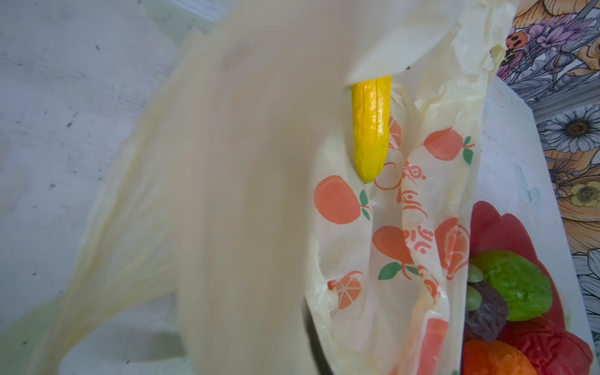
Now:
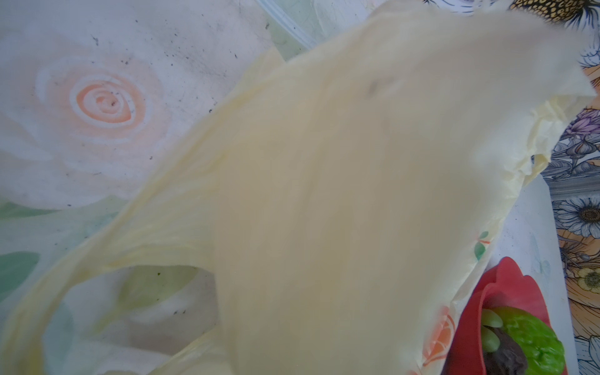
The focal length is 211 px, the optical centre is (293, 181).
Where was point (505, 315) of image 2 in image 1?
[486, 262]
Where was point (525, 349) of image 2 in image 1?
[509, 293]
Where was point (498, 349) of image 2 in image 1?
[480, 305]
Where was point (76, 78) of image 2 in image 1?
out of view
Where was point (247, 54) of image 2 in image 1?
[113, 42]
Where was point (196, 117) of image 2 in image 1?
[47, 139]
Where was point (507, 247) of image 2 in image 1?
[489, 185]
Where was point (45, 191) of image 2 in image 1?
out of view
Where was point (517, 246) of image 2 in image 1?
[501, 181]
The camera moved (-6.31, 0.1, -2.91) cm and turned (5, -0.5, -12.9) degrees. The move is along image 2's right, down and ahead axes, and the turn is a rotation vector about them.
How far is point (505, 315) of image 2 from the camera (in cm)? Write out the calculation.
In image 1: (486, 262)
Lens distortion: small, but non-square pixels can throw off triangulation
Depth ~ 26.2 cm
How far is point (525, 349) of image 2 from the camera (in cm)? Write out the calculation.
In image 1: (509, 293)
Lens distortion: small, but non-square pixels can throw off triangulation
Depth ~ 23.7 cm
